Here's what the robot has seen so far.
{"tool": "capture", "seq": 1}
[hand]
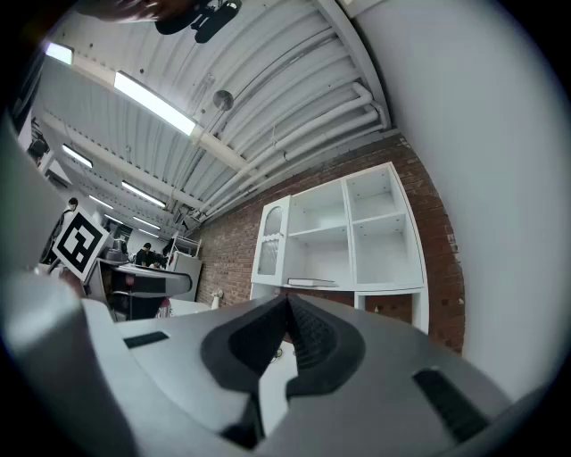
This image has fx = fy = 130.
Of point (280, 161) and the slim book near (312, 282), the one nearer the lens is the slim book near (312, 282).
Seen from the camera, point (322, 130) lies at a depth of 1.13 m.
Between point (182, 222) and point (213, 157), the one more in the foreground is point (213, 157).
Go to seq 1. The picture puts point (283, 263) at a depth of 0.81 m.
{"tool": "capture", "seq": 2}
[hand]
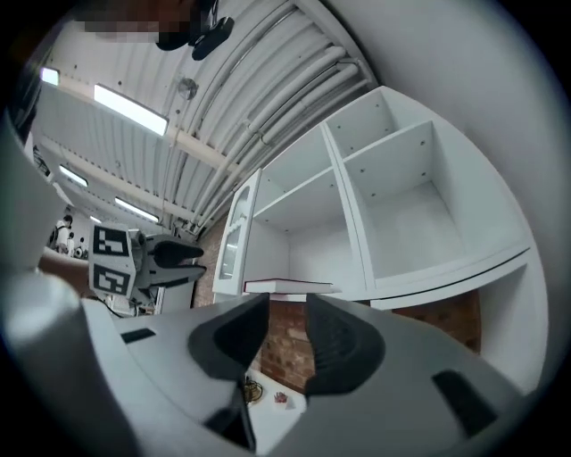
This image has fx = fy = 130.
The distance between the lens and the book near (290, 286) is 0.31 m.
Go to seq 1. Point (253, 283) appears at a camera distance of 0.94 m.
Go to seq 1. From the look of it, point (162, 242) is 4.15 m from the camera.
